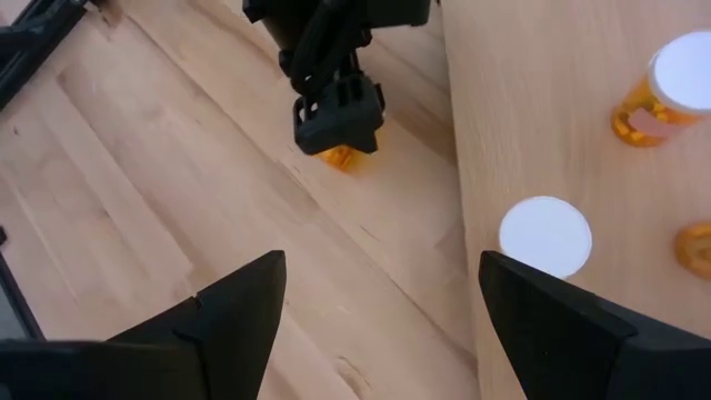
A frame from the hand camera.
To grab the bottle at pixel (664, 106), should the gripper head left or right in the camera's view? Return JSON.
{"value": "right"}
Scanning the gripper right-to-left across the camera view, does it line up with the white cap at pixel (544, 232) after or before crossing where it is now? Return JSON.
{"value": "before"}
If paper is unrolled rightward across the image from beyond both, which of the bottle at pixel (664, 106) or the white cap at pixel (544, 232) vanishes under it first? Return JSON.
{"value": "the white cap"}
